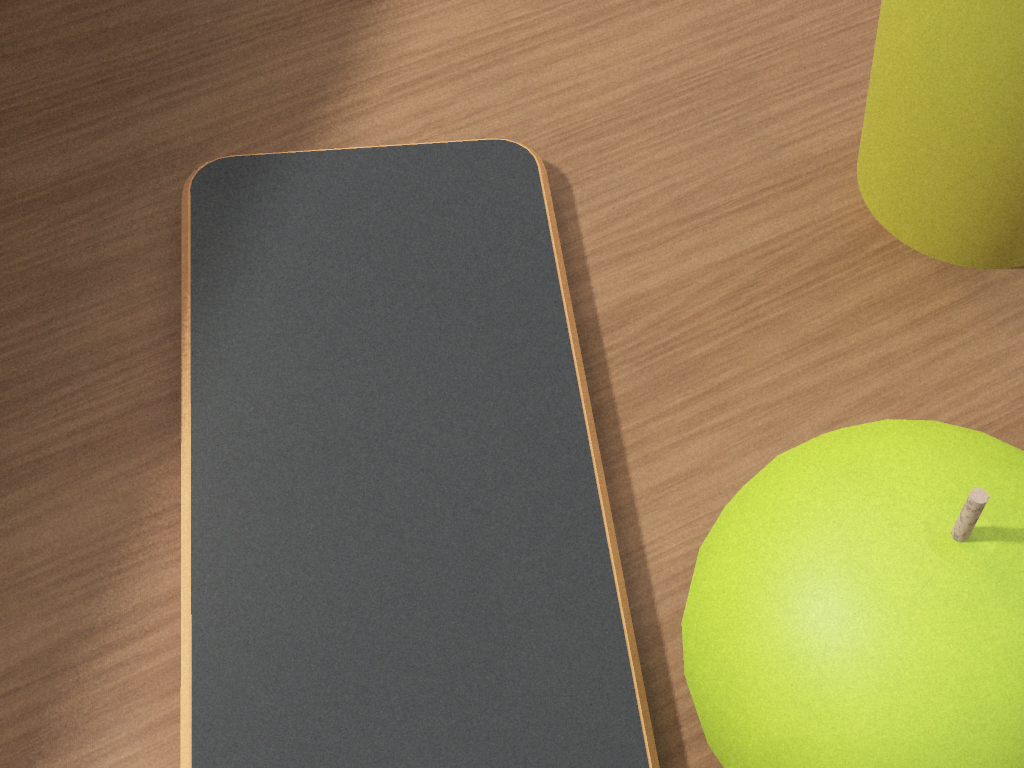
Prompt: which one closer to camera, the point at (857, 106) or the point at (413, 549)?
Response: point at (413, 549)

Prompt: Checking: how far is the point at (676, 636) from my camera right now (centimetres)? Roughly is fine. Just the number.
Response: 28

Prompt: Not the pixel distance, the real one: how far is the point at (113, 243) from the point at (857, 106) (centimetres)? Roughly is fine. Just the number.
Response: 17

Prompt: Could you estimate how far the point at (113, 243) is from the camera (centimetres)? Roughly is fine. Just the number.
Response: 33

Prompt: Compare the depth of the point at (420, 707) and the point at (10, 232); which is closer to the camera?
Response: point at (420, 707)

